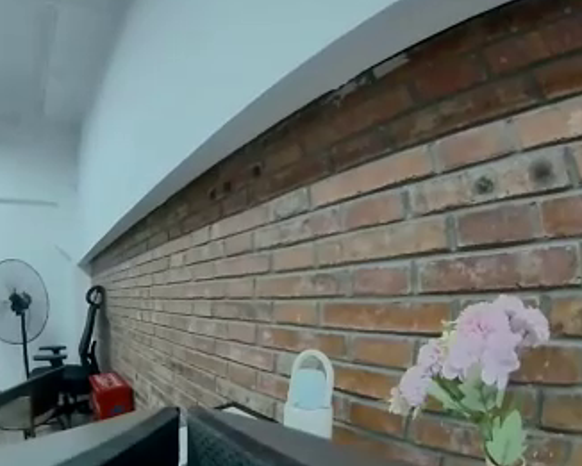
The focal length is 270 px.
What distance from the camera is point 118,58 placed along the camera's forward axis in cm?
132.5

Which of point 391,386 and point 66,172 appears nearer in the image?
point 391,386

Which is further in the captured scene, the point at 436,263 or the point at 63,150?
the point at 63,150

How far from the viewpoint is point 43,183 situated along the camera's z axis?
2118 millimetres

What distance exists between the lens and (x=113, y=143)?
48.42 inches

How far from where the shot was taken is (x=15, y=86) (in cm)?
167.6

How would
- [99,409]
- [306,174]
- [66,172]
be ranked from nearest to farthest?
[306,174] → [99,409] → [66,172]

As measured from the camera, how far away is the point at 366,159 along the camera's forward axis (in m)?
0.511

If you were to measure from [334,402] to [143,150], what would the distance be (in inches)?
38.59

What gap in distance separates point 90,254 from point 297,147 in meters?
1.958

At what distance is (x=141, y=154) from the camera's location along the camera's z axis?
89.4 centimetres

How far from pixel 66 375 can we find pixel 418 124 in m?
2.254

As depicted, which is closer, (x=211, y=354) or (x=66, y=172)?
(x=211, y=354)

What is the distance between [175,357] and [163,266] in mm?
380

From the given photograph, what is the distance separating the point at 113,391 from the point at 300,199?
1455 millimetres

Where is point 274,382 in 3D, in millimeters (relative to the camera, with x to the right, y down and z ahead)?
(-21, 345, 581)

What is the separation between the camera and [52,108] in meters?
2.129

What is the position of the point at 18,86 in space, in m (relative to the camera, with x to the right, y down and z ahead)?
(-2.529, -1.695, 1.702)

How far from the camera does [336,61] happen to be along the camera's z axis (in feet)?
1.443

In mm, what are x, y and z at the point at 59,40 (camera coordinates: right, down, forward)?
(-1680, -1734, 1483)

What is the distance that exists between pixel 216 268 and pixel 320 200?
1.233ft

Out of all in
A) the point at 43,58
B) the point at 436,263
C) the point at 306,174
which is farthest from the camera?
the point at 43,58

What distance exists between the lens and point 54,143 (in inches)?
90.26
